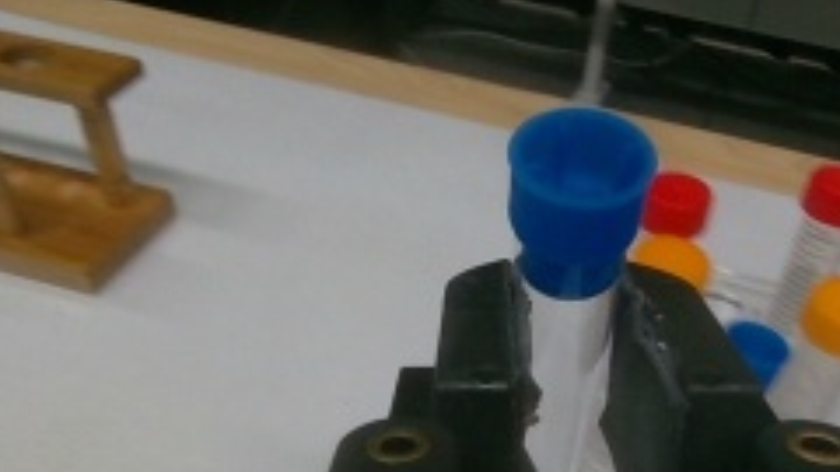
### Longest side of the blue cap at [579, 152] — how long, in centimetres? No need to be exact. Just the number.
2

